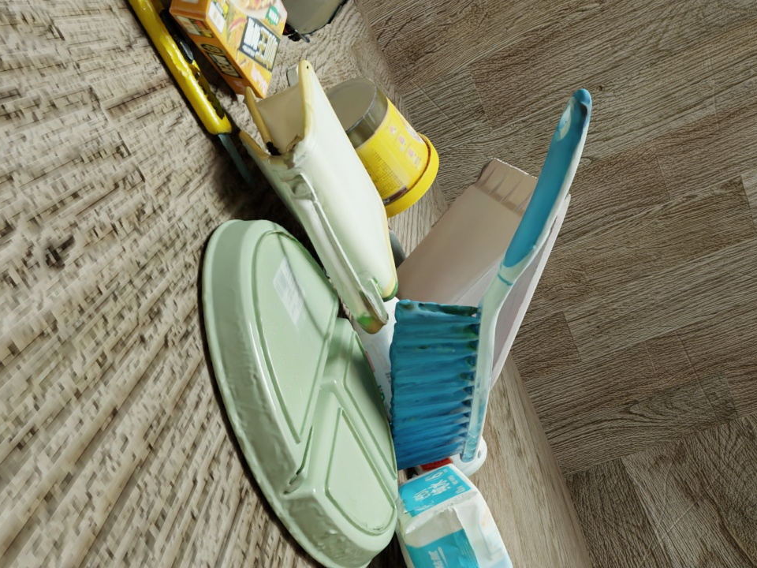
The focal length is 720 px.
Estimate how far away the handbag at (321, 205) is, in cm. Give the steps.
Edge pixels: (248, 89), (376, 333)
True span ~ 19.8 cm
Span in pixels = sqrt((376 - 248)**2 + (333 - 89)**2) = 276 px
Depth = focal length * true span / span in pixels = 720 * 19.8 / 276 = 51.7 cm
